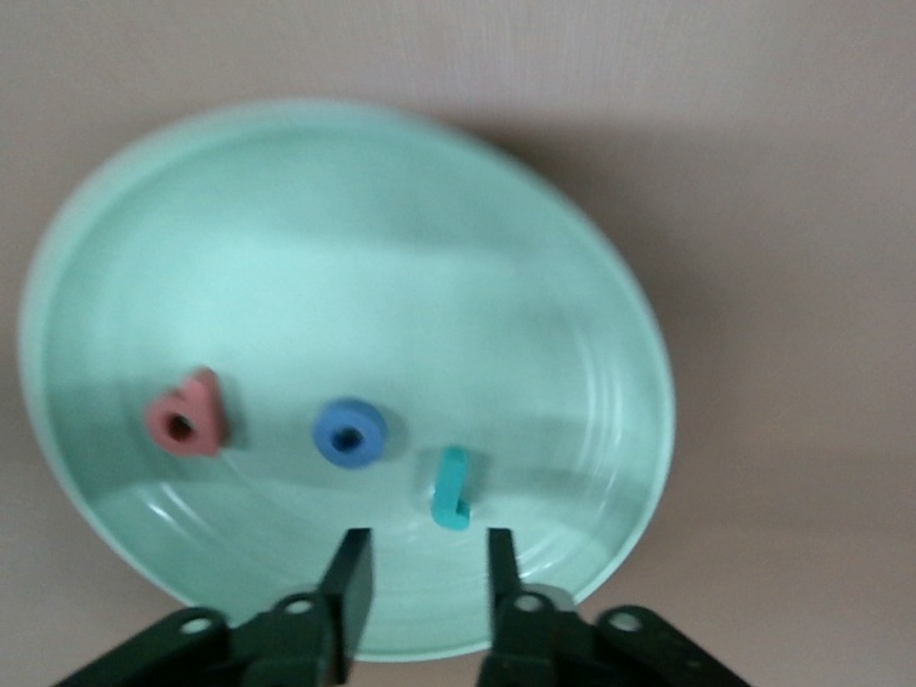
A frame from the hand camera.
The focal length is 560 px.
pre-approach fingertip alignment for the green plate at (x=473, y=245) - Right: 1.3 centimetres, up: 9.3 centimetres
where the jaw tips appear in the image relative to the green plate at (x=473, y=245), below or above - Below
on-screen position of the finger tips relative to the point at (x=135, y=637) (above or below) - Above
